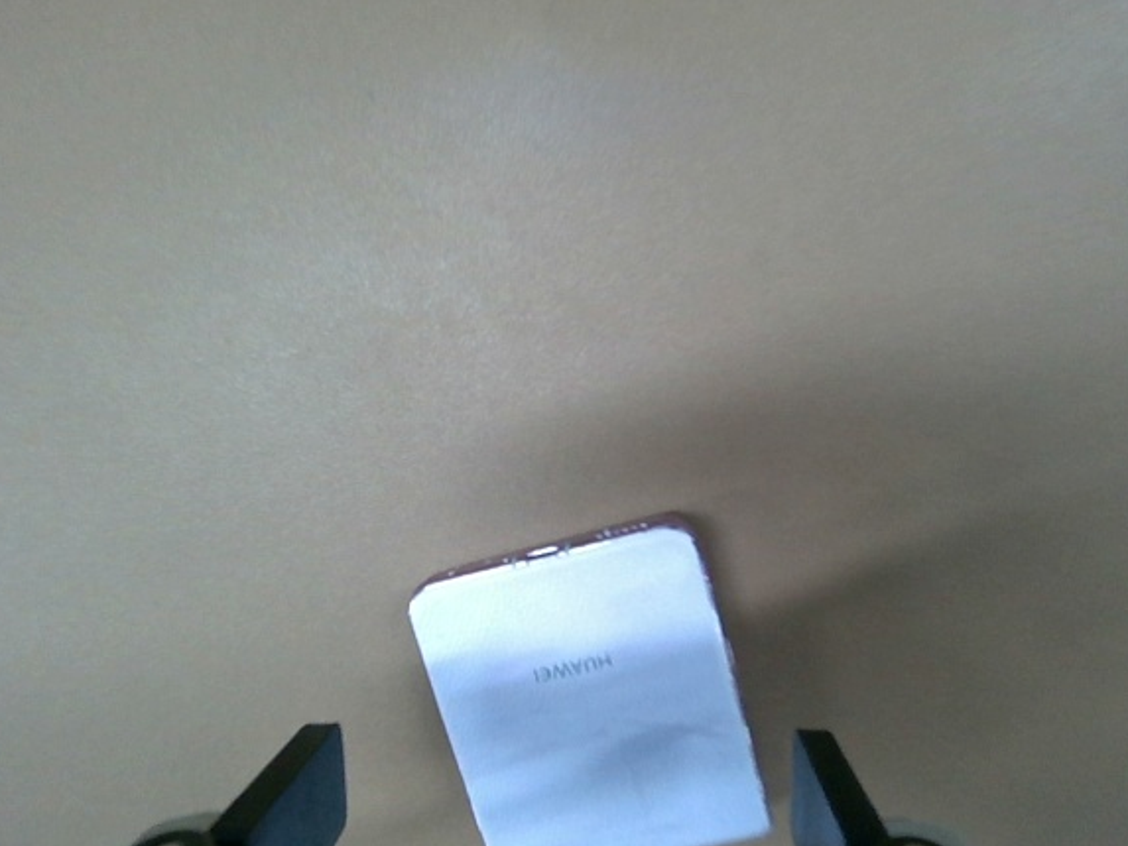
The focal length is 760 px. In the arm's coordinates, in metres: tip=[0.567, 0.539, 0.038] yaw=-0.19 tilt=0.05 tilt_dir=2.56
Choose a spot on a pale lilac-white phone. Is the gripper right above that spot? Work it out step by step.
Pale lilac-white phone: pixel (589, 703)
Where the gripper would land: (584, 704)
Offset right in the image ≈ 0.001 m
Offset up in the image ≈ 0.000 m
Image right, in the arm's axes = (cos(yaw), sin(yaw)) = (cos(-0.19), sin(-0.19)) = (0.982, -0.189)
Image up, in the arm's axes = (-sin(yaw), cos(yaw)) = (0.189, 0.982)
Move = offset right * image right + offset up * image up = 0.001 * (0.982, -0.189) + 0.000 * (0.189, 0.982) = (0.001, 0.000) m
Goal = tip + move = (0.567, 0.539) + (0.001, 0.000) = (0.568, 0.539) m
Length of the move = sqrt(0.001^2 + 0.000^2) = 0.001 m
Lined up (within 0.02 m)? 0.001 < 0.02, so yes
